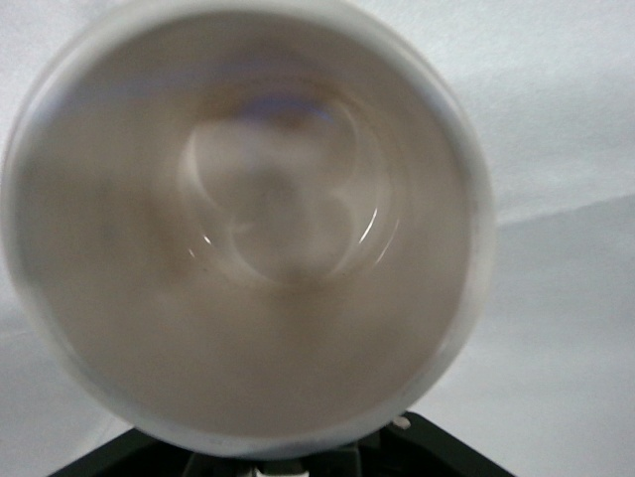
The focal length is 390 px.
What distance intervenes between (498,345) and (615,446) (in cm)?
11.4

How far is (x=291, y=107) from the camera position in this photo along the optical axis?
14.9 centimetres

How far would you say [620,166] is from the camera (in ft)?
0.68

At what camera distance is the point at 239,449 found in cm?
8.2

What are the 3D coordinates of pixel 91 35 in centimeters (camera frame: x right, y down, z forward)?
(-10.4, -9.3, 17.3)

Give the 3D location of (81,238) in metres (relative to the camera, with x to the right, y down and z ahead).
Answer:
(-0.058, 0.000, 0.094)

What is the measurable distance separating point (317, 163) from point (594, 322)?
20.1cm

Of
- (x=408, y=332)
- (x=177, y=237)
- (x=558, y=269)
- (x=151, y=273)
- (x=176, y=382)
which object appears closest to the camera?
(x=176, y=382)

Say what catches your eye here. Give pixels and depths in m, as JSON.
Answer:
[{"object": "mug", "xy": [248, 228], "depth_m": 0.160}, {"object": "cloth", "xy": [567, 129], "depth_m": 0.203}]

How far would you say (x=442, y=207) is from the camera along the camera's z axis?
15.5 cm

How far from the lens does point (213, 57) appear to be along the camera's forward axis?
0.12 meters

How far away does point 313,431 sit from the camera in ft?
0.30

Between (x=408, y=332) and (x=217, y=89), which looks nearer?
(x=217, y=89)

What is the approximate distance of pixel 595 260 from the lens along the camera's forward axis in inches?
8.70

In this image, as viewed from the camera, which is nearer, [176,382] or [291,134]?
[176,382]

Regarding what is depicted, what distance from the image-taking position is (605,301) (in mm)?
227

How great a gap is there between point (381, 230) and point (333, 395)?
6.9 cm

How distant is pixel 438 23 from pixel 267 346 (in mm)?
173
